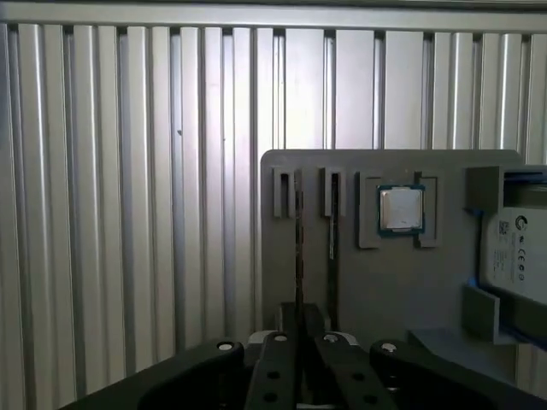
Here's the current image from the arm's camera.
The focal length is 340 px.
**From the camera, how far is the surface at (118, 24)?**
approx. 25.0cm

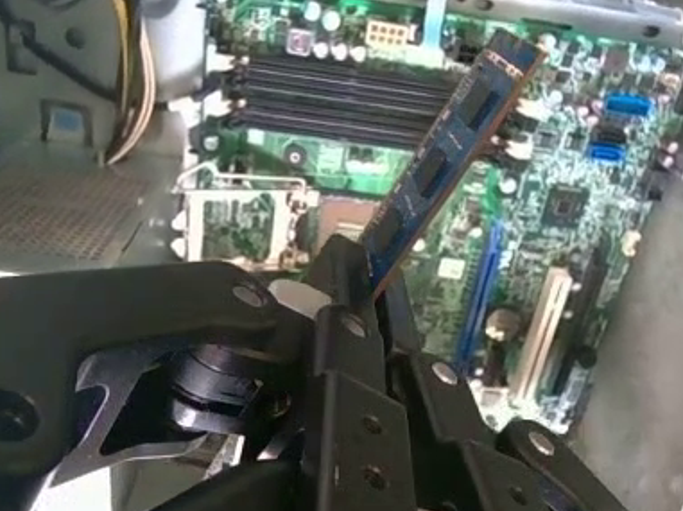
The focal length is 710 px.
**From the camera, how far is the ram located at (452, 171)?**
approx. 13.6cm

